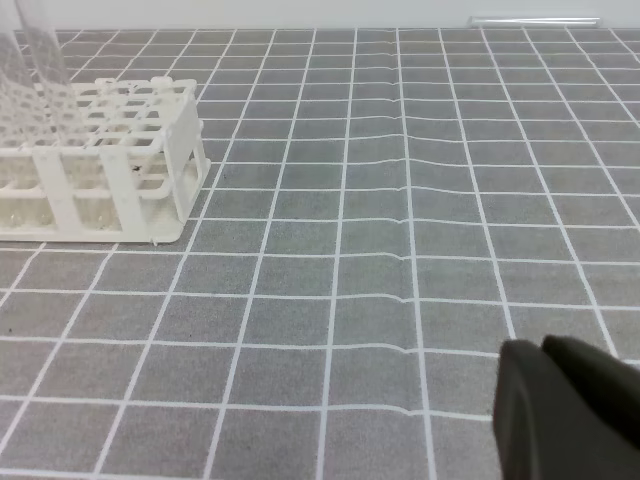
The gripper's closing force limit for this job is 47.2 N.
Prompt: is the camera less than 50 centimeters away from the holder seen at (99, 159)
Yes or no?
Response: yes

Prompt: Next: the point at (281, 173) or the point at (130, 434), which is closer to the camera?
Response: point at (130, 434)

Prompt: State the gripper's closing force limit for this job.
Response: The closing force limit is 47.2 N.

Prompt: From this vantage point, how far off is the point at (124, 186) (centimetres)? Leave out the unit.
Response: 36

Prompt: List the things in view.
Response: White slotted rack, clear plastic-looking items, grey gridded surface, dark gripper tip

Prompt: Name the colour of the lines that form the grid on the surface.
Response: White

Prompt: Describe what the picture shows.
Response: A white slotted rack holding clear items stands at the left of a grey surface with a white grid, with part of a dark gripper at the lower right.

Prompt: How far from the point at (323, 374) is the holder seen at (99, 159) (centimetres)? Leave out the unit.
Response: 18

